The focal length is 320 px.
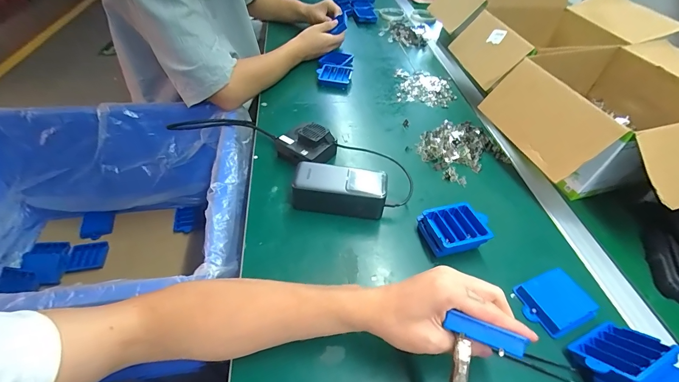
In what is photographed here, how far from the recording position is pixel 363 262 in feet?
1.330

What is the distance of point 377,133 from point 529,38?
0.468m

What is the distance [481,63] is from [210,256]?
612 mm

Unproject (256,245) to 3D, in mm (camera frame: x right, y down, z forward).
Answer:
(-109, 71, 416)

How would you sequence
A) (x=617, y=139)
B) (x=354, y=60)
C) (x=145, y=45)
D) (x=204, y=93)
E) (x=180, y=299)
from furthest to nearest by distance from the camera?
(x=354, y=60) > (x=145, y=45) > (x=204, y=93) > (x=617, y=139) > (x=180, y=299)

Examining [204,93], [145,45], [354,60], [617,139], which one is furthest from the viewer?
[354,60]

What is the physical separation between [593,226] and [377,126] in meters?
0.375

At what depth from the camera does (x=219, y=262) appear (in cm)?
39.3

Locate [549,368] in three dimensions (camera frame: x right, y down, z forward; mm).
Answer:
(217, 183, 329)

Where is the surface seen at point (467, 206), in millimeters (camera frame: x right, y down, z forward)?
(171, 21, 428)

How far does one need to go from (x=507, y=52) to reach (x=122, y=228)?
2.955ft

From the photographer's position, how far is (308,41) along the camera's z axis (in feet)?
2.340

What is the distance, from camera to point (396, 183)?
20.15 inches

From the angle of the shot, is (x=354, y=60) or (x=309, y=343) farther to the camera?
(x=354, y=60)

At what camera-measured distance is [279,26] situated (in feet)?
2.938

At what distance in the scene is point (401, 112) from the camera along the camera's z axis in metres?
0.641

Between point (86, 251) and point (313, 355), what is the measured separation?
63.6 cm

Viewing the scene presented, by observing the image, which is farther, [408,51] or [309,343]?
[408,51]

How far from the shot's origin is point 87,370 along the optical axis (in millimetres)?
254

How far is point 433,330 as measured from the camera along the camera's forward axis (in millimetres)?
270

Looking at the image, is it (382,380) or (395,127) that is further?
(395,127)

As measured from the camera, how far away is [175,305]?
301 mm

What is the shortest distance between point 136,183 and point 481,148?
683 millimetres
